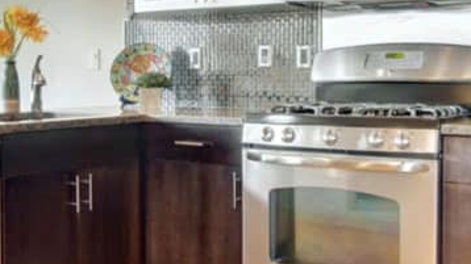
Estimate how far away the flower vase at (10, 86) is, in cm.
293.0
